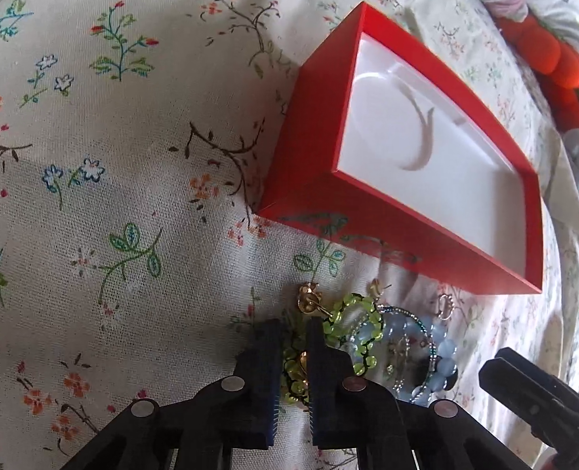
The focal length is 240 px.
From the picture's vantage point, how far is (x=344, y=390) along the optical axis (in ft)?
0.239

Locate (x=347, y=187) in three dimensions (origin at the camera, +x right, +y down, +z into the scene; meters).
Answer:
(0.016, -0.013, 0.079)

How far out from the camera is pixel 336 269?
0.136m

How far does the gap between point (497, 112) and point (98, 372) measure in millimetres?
508

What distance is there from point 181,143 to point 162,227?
0.033 meters

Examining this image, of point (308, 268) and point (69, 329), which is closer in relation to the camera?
point (69, 329)

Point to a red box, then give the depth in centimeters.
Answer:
(318, 201), 9.3 centimeters

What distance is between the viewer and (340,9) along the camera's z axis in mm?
162

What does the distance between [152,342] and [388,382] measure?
127 mm

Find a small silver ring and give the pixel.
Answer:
(445, 307)

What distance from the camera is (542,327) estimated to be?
0.929 feet

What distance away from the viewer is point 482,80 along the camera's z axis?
0.988 ft

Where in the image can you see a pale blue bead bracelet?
[440,349]

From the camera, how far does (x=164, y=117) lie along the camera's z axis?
0.099 m

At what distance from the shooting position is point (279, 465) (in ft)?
0.335

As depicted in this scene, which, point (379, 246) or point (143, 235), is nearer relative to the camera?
point (143, 235)

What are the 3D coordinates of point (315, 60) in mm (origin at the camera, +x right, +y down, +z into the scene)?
(12, -82, 119)

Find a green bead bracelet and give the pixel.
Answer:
[353, 317]

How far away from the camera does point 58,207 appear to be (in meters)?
0.077

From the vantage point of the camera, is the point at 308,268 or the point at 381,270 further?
the point at 381,270

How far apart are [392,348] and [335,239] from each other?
0.246 ft
